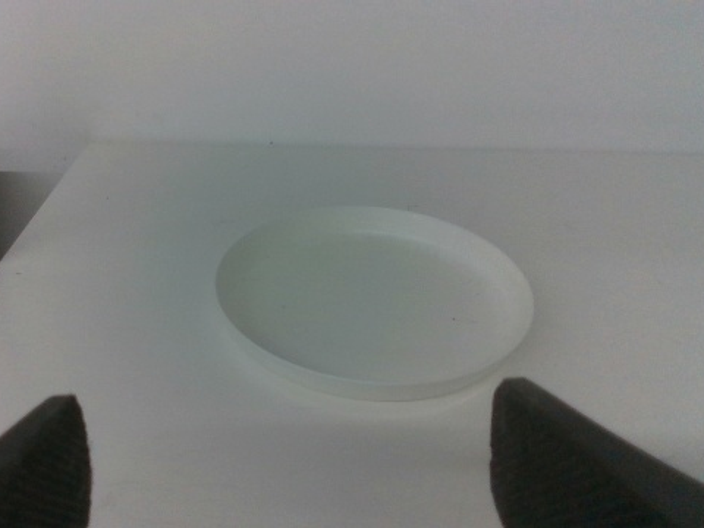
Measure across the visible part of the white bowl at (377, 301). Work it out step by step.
Actual span: about 18.0 cm
Edges: (220, 303), (533, 303)
Span in pixels = 533 - 220 = 313 px
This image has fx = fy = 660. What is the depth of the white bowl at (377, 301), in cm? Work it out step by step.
Distance from the camera = focal length * actual span / span in pixels = 660 * 18.0 / 313 = 38.0 cm
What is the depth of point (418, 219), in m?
0.462
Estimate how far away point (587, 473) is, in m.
0.086
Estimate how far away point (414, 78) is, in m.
0.584
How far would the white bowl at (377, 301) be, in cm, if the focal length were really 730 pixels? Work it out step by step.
Distance from the camera = focal length * actual span / span in pixels = 730 * 18.0 / 313 = 42.0 cm
